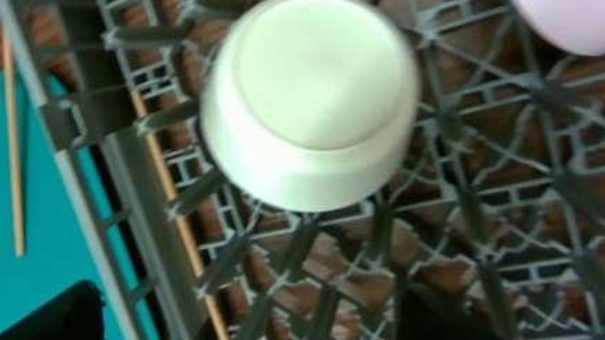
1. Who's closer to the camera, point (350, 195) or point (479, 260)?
point (350, 195)
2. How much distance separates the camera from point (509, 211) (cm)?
about 29.7 cm
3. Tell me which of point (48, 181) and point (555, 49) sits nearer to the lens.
point (555, 49)
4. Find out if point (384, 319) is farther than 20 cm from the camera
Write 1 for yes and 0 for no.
1
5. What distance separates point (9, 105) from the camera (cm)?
about 36.3 cm
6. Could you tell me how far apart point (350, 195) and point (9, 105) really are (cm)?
about 31.3 cm
